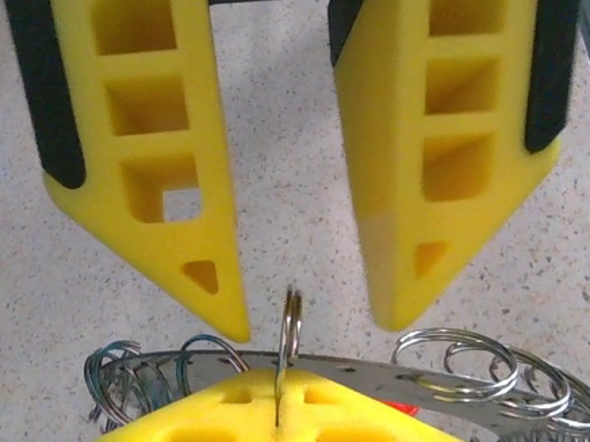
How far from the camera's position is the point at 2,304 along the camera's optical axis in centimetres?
43.2

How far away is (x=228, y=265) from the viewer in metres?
0.077

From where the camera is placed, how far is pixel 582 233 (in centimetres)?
27.7

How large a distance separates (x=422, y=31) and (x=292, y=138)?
30.7cm

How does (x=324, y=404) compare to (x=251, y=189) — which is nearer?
(x=324, y=404)

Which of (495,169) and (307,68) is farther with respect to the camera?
(307,68)

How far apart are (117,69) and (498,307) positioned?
0.843 ft

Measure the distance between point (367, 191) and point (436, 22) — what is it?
30mm

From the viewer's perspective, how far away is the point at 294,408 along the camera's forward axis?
0.076 meters

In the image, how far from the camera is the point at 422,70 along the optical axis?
0.235 ft

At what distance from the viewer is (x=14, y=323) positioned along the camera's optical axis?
41.8cm

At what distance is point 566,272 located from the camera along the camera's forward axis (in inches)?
10.75

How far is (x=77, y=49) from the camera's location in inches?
2.58

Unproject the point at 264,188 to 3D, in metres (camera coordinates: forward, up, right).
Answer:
(0.368, 0.023, -0.022)

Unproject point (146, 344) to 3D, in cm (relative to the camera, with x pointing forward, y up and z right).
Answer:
(35.8, -8.4, -10.2)

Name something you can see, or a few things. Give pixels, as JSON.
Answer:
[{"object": "keyring among looped rings", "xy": [514, 403]}]

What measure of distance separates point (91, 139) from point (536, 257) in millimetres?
263

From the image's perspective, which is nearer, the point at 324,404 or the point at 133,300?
the point at 324,404
